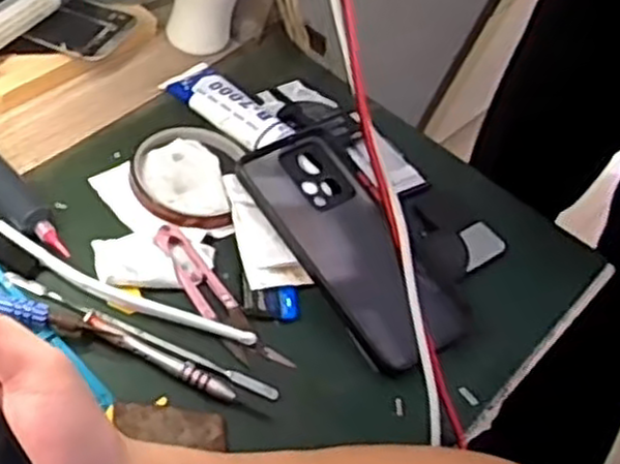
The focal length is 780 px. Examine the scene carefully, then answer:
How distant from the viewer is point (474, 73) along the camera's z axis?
4.093 ft

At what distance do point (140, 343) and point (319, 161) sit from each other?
0.611 ft

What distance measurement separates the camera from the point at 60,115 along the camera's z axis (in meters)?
0.535

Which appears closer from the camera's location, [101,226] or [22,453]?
[22,453]

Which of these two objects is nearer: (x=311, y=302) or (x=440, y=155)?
(x=311, y=302)

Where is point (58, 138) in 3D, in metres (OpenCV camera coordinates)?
(-0.174, -0.066, 0.519)

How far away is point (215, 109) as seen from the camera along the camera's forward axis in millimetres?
550

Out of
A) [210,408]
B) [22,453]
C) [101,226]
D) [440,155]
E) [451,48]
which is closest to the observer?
[22,453]

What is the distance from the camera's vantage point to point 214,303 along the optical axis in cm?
46.1

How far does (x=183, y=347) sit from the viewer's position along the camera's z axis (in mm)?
436

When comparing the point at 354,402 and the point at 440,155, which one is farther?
the point at 440,155

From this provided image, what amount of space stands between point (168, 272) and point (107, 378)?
7.9cm

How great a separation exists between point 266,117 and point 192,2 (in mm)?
120

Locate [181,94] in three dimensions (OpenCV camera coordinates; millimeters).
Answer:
(-94, -101, 562)

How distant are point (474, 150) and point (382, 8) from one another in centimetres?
27.2

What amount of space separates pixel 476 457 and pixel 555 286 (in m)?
0.199

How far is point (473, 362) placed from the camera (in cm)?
48.4

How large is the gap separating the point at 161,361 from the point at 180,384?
17 millimetres

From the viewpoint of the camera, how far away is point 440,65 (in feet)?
4.205

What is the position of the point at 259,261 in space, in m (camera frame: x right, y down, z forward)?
(-0.032, 0.018, 0.482)

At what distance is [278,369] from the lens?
0.449m

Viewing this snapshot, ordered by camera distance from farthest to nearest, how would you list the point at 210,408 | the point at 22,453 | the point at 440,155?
the point at 440,155
the point at 210,408
the point at 22,453

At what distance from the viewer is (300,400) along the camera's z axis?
1.454ft
